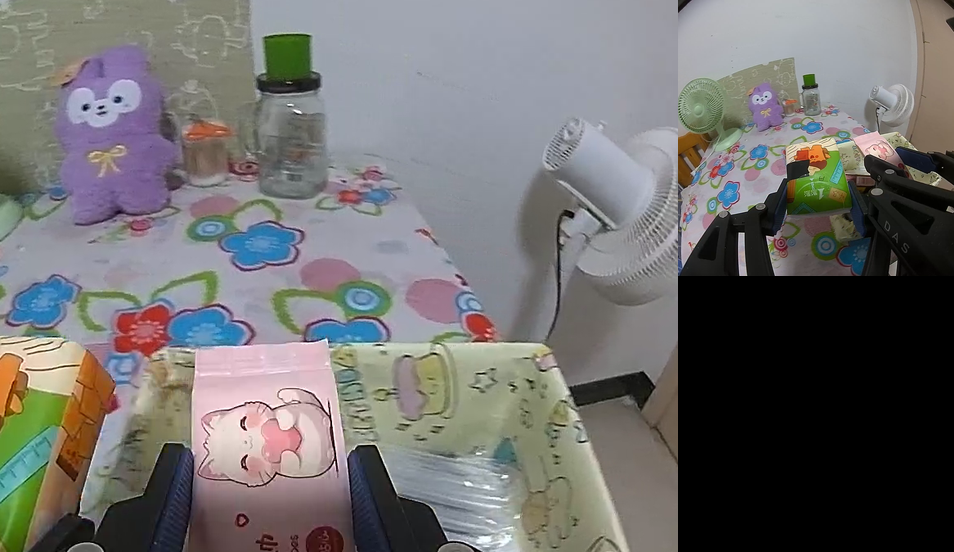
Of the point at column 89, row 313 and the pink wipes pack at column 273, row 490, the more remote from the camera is the point at column 89, row 313.
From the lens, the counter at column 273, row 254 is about 48 cm away.
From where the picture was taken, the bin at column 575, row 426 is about 19 cm away.
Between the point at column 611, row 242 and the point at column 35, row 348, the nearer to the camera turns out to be the point at column 35, row 348.
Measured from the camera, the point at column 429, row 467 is 24 cm away.
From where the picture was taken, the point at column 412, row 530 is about 8 cm away.
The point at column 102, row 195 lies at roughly 52 cm from the camera.
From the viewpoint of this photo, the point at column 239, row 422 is 12 cm away.
